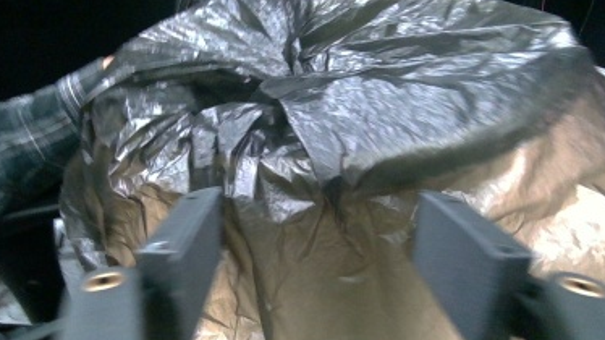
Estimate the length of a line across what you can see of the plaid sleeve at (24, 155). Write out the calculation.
True span ~ 10.7 cm
Endpoints: (6, 102), (38, 193)
Span in the image = sqrt((38 - 6)**2 + (193 - 102)**2) = 96 px
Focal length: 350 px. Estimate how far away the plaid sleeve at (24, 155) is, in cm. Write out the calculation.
Distance = focal length * true span / span in the image = 350 * 10.7 / 96 = 39.0 cm
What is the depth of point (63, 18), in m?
1.006
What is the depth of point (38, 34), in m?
1.013
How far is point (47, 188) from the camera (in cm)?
42.8
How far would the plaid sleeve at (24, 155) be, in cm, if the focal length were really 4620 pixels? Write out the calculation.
Distance = focal length * true span / span in the image = 4620 * 10.7 / 96 = 514.9 cm
